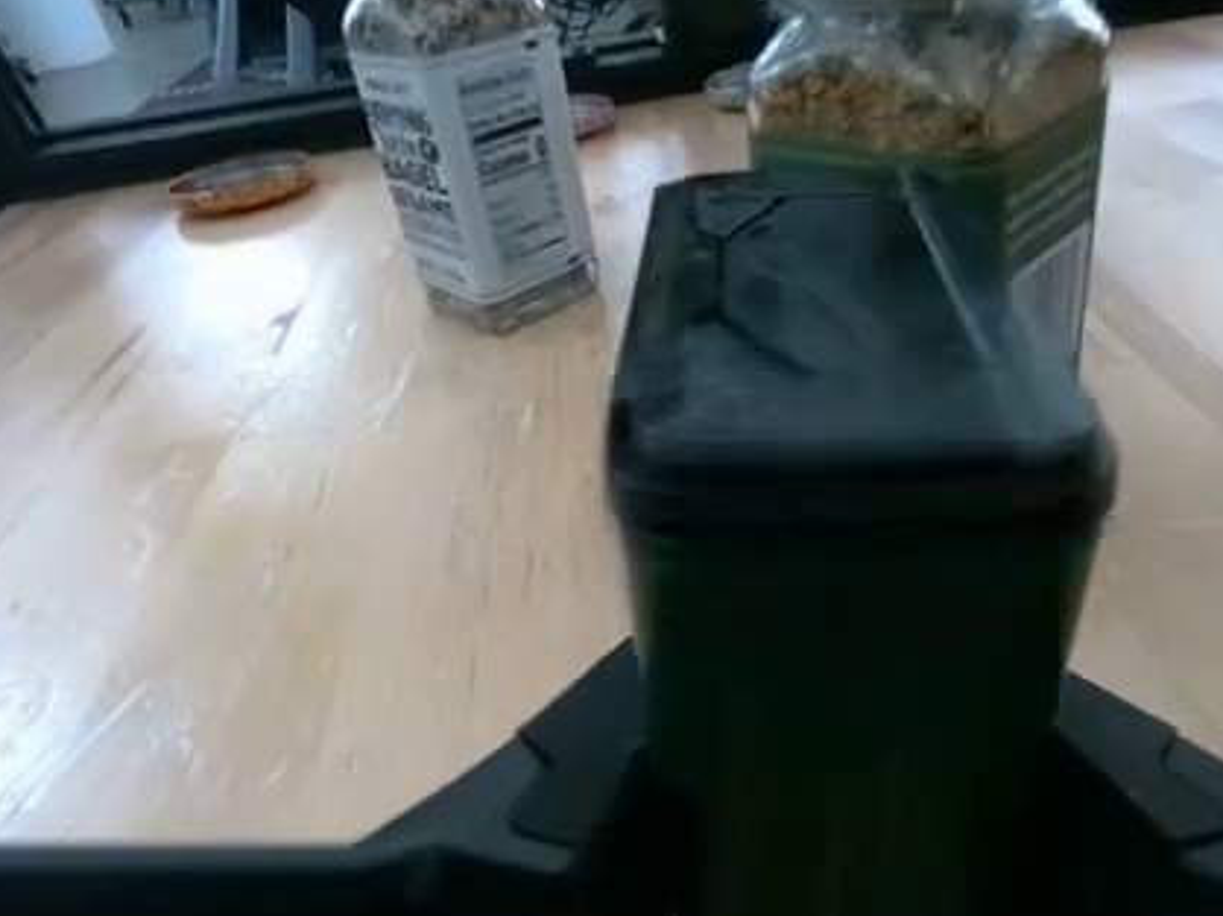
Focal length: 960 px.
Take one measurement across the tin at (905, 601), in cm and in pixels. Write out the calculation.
True size ≈ 2.8 cm
Edges: (630, 601), (1081, 601)
Size in pixels = 1081 - 630 = 451 px
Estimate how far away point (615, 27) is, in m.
0.513
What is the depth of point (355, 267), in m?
0.331
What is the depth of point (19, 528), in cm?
21.8
